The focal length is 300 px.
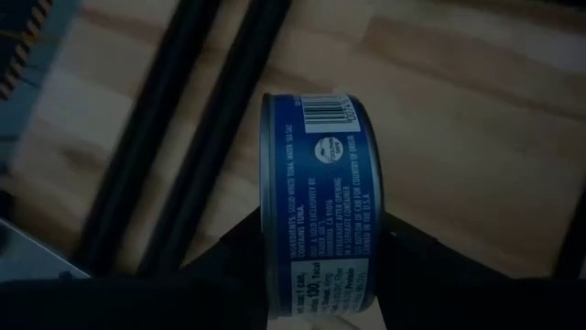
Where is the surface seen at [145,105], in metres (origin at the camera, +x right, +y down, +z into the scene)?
(-0.111, -0.046, 0.218)

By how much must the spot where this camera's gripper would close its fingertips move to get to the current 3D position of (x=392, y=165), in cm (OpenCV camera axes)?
(5.3, -2.0, 8.3)

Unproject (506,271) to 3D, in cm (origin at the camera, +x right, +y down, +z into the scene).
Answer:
(12.5, 6.1, 17.3)

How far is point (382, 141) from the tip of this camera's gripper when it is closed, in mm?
104

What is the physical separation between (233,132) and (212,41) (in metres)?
0.076

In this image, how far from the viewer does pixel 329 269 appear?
0.082 m

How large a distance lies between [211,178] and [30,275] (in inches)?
5.62

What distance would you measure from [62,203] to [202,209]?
11.8 centimetres

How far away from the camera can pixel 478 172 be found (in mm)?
181

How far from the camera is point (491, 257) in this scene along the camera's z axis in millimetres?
175

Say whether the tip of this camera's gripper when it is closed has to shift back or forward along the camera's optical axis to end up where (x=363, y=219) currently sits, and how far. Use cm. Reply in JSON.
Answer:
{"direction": "back", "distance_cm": 2.9}

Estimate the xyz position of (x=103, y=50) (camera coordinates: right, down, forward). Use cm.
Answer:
(-15.8, -9.6, 24.1)

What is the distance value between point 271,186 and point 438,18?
0.609 feet

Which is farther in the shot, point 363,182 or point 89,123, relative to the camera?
point 89,123

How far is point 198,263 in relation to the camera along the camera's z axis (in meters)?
0.063

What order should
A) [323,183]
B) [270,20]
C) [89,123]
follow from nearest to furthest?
[323,183], [270,20], [89,123]

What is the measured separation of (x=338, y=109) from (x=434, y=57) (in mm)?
139

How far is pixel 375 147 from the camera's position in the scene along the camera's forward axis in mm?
87

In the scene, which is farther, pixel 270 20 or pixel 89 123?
pixel 89 123

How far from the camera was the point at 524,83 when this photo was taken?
18.1 centimetres

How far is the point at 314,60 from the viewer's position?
0.690 ft

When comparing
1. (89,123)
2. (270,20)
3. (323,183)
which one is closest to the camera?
(323,183)

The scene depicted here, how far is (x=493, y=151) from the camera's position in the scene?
7.12 inches

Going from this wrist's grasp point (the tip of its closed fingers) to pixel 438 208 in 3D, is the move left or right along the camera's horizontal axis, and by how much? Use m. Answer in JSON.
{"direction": "right", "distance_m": 0.079}

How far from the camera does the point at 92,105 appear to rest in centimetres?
23.7

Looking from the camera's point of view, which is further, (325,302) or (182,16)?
(182,16)

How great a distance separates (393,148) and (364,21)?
3.62 inches
